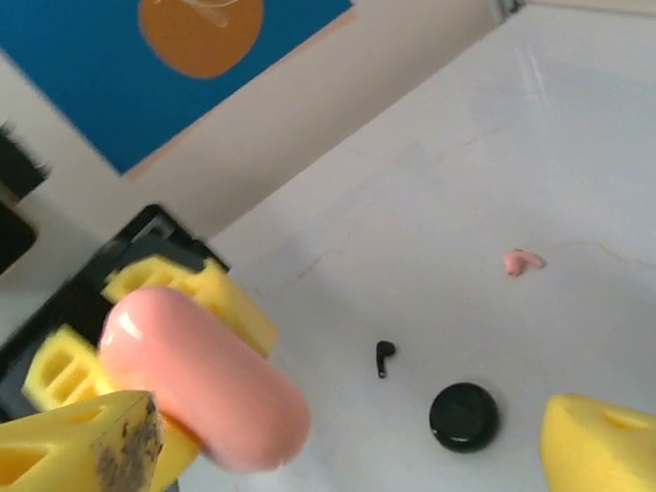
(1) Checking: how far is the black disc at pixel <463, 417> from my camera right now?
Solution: 352 millimeters
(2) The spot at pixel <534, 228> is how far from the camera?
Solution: 458 millimeters
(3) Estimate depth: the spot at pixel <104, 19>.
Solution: 625 millimeters
